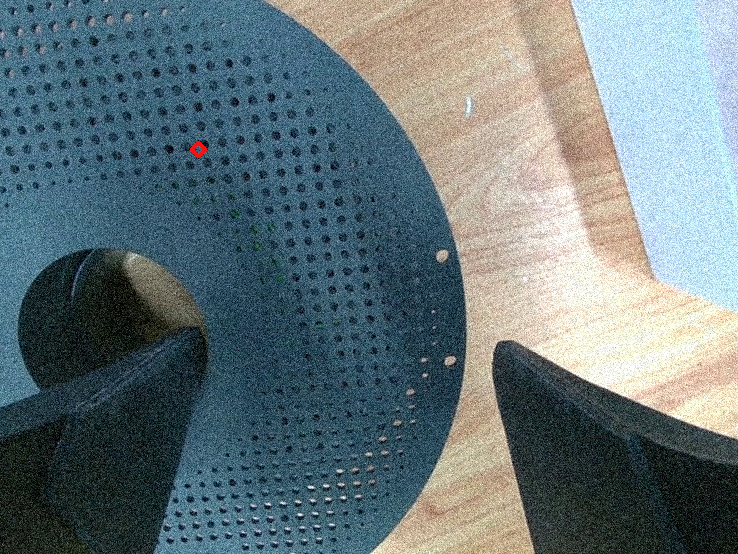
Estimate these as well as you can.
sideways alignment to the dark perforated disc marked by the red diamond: Left 3.8 cm
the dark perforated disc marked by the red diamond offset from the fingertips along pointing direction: 2.5 cm
